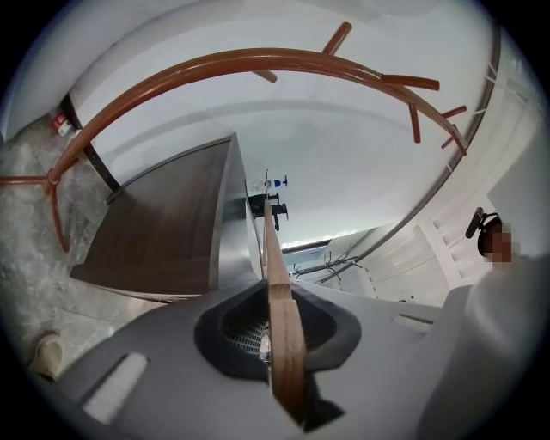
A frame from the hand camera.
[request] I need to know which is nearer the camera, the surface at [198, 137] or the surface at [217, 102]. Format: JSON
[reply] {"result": "surface at [217, 102]"}
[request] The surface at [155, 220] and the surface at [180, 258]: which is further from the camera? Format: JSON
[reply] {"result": "surface at [155, 220]"}
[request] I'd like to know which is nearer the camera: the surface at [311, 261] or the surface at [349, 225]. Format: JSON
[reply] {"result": "surface at [349, 225]"}
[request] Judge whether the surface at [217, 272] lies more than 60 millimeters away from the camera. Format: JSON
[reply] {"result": true}
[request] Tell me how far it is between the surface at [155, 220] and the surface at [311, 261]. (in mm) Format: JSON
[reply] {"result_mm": 2943}
